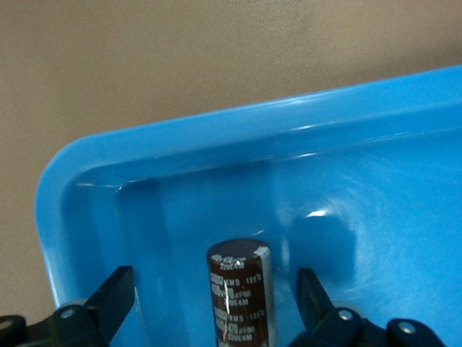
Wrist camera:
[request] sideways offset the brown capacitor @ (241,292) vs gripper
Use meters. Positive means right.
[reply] 0.014
